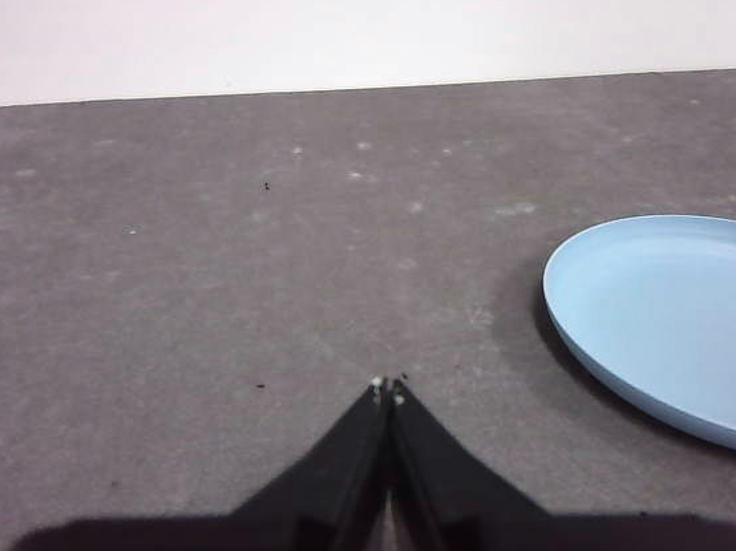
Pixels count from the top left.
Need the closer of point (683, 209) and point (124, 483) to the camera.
Of point (683, 209) and point (124, 483), the camera is closer to point (124, 483).
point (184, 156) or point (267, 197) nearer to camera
Of point (184, 156) and point (267, 197), nearest the camera position is point (267, 197).
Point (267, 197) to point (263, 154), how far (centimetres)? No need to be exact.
distance from point (267, 197) to point (263, 154) is roughly 10 cm
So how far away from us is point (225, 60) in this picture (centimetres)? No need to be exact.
The distance between the lens and point (225, 60) is 73 cm.
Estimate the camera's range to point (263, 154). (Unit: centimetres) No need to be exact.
The scene depth at point (263, 154) is 58 cm.
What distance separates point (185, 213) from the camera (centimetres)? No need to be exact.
Along the camera's viewing axis, point (185, 213) is 48 cm out.
